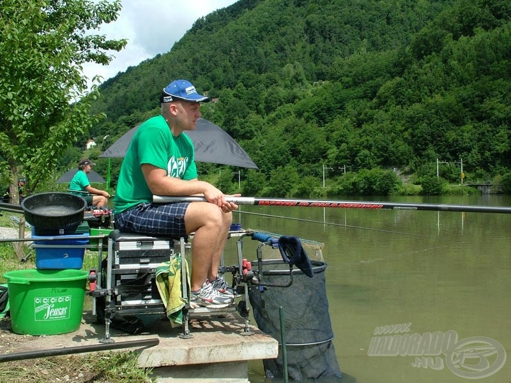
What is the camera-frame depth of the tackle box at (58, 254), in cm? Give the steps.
Edge pixels: (35, 254), (84, 254)
Physical span across the line of sight ≈ 31.9 cm
Apparent span = 84 - 35 = 49 px
Focal length ≈ 600 px
Depth = focal length * physical span / apparent span = 600 * 31.9 / 49 = 390.6 cm
